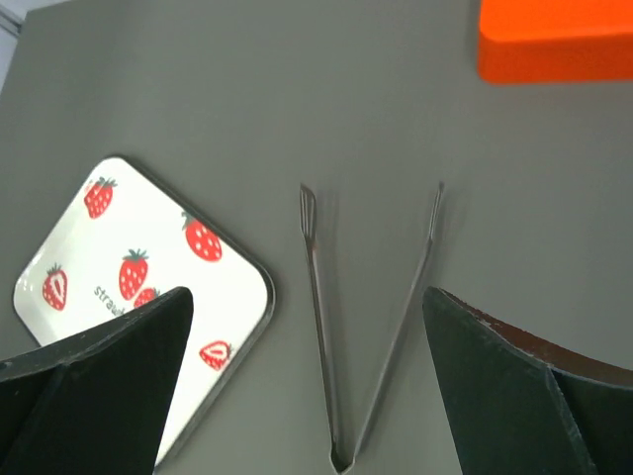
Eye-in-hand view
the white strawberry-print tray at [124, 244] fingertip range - 17.1 in
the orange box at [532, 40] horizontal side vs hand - Right
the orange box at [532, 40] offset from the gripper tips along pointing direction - 10.1 in
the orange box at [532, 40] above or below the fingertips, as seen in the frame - Above
